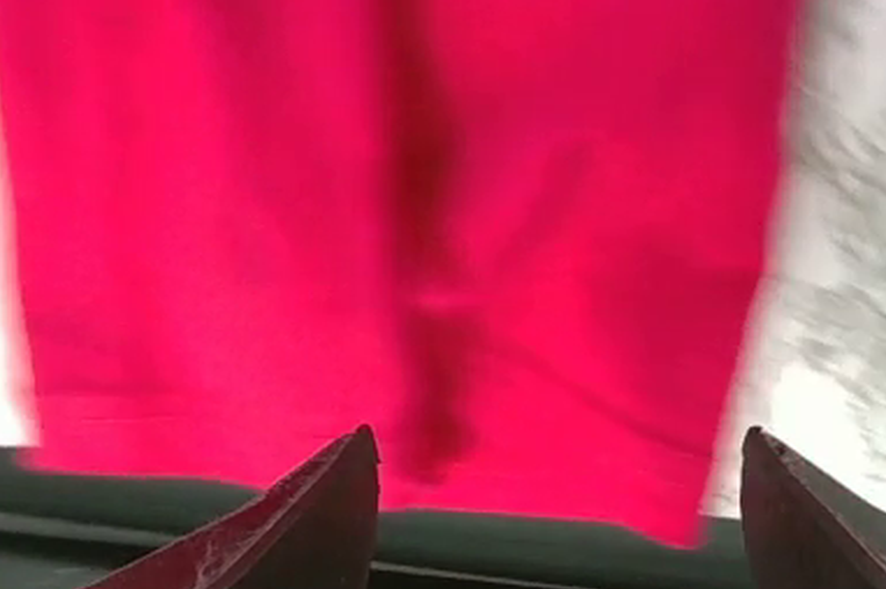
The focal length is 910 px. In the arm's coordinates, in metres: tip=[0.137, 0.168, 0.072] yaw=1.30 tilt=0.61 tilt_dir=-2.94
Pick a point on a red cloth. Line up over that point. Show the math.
Red cloth: at (390, 66)
Where the gripper would land: (639, 337)
Offset right in the image ≈ -0.056 m
Offset up in the image ≈ 0.058 m
Image right, in the arm's axes = (cos(yaw), sin(yaw)) = (cos(1.30), sin(1.30)) = (0.267, 0.964)
Image up, in the arm's axes = (-sin(yaw), cos(yaw)) = (-0.964, 0.267)
Move = offset right × image right + offset up × image up = -0.056 × (0.267, 0.964) + 0.058 × (-0.964, 0.267) = (-0.071, -0.038) m
Target = tip + move = (0.137, 0.168) + (-0.071, -0.038) = (0.066, 0.130) m
Length of the move = √((-0.071)² + (-0.038)²) = 0.081 m
Lined up already (within 0.02 m)? 0.081 ≥ 0.02, so no
